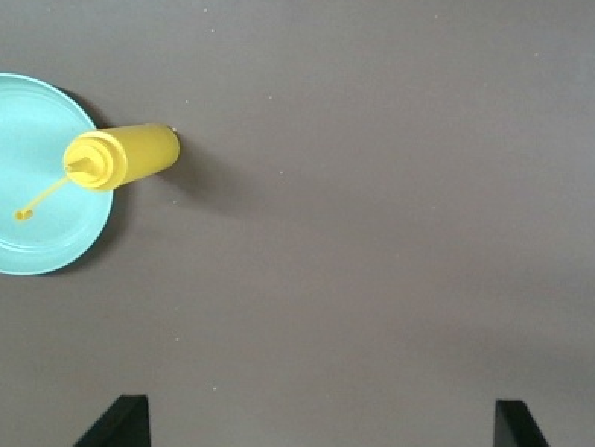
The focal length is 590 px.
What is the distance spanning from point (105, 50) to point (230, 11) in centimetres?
12.9

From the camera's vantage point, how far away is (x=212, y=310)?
2.068 ft

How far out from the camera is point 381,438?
0.64 metres

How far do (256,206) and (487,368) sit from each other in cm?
29.5

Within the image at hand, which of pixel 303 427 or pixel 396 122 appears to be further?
pixel 303 427

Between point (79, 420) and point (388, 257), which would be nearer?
point (388, 257)

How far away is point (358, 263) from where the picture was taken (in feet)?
1.97

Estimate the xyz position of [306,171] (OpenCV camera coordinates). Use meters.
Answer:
(0.010, -0.053, 0.588)

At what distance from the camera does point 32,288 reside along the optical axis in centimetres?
64.8

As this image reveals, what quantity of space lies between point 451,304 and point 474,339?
0.150 feet

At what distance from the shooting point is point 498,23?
53.7 centimetres

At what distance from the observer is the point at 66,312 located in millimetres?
650

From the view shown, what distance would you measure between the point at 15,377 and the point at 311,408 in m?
0.32

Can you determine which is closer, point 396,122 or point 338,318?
point 396,122

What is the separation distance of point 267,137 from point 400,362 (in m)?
0.27

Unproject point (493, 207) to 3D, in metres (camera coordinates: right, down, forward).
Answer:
(0.197, -0.016, 0.573)

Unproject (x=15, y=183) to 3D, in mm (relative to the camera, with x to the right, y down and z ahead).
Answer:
(-280, -41, 623)

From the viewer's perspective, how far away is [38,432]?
26.84 inches

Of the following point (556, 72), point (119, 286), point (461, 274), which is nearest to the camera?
point (556, 72)

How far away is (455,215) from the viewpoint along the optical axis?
0.58m

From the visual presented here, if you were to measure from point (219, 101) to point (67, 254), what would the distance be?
21.6 centimetres

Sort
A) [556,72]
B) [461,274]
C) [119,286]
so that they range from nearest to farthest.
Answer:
1. [556,72]
2. [461,274]
3. [119,286]

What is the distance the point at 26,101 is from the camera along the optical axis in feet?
1.98
